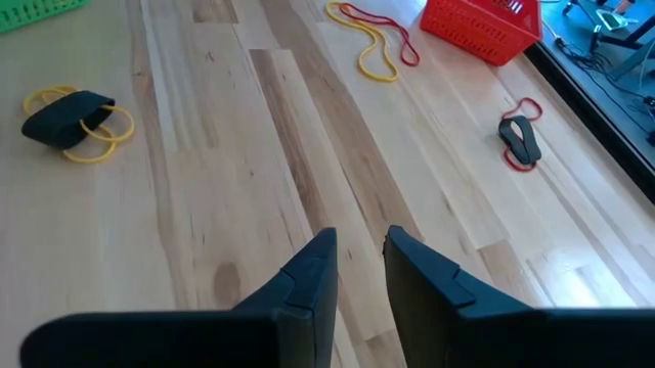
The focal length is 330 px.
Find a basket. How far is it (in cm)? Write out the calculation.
Position in the image: (492, 27)
Endpoints: (432, 32), (540, 32)
Span in pixels = 540 - 432 = 108 px
Actual span ≈ 13.1 cm
Depth = focal length * actual span / span in pixels = 330 * 13.1 / 108 = 40.0 cm
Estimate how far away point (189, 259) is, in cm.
20.8
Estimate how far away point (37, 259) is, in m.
0.18
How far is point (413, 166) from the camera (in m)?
0.31
